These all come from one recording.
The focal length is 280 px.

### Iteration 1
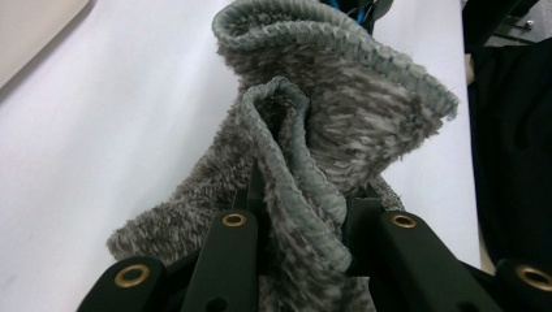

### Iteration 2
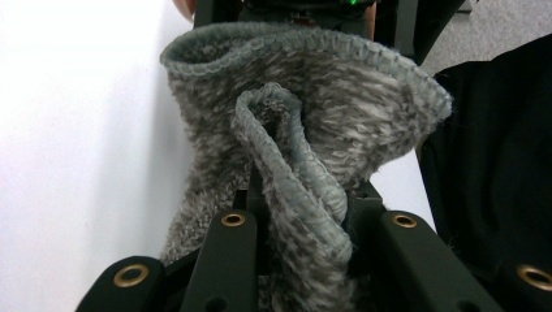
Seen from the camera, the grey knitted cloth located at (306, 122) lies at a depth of 0.091 meters.
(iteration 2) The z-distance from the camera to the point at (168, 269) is 0.067 meters.
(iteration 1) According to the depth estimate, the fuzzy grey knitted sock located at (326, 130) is 0.087 meters from the camera.
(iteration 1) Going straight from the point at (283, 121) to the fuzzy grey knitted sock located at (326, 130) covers 0.016 meters.
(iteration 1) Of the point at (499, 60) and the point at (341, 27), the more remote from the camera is the point at (499, 60).
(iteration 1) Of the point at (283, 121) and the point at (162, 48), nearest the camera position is the point at (283, 121).
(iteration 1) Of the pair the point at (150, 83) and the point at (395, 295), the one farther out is the point at (150, 83).
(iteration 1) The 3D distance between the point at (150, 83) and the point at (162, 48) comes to 0.030 meters.
